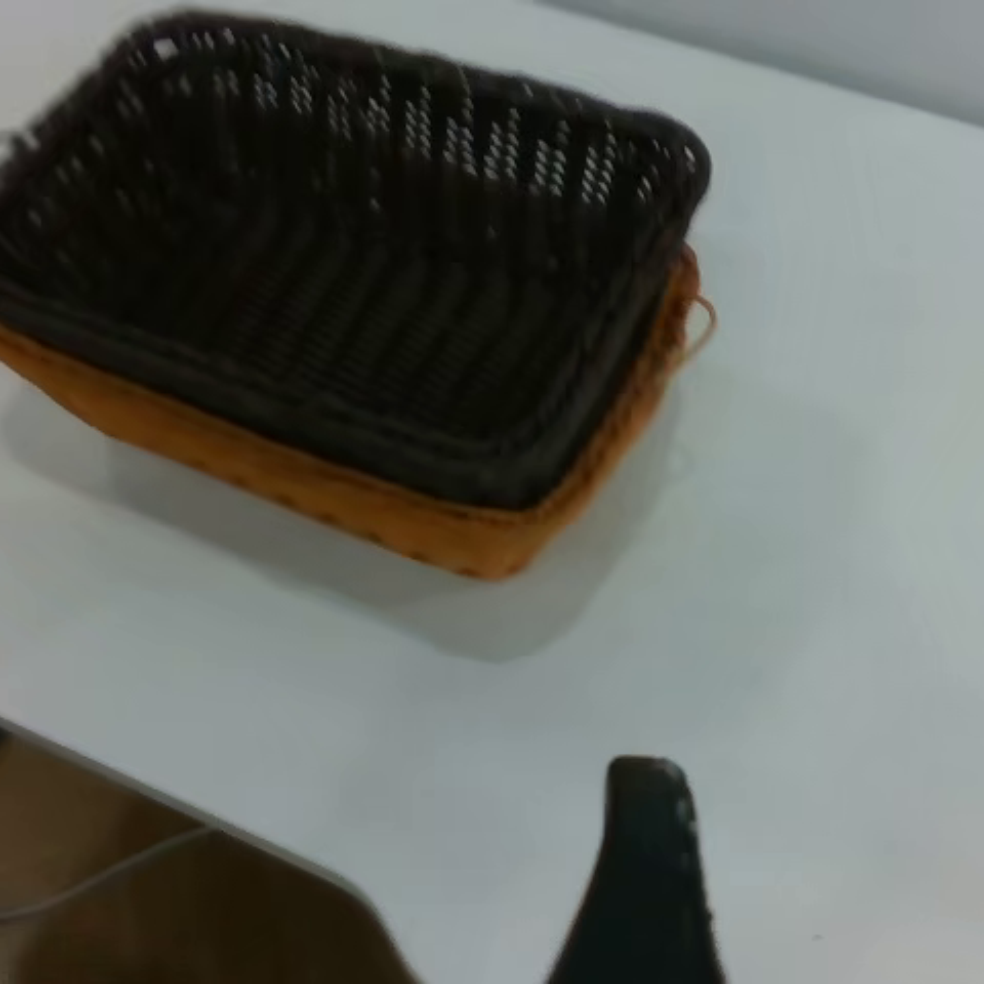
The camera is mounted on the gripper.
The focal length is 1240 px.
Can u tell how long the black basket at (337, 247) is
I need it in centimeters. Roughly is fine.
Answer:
Best guess, 30 centimeters.
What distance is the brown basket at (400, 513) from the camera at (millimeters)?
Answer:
The brown basket at (400, 513) sits about 517 millimeters away.
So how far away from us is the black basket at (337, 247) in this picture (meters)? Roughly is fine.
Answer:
Roughly 0.66 meters from the viewpoint.
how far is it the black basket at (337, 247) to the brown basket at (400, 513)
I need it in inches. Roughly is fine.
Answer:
Close to 8 inches.
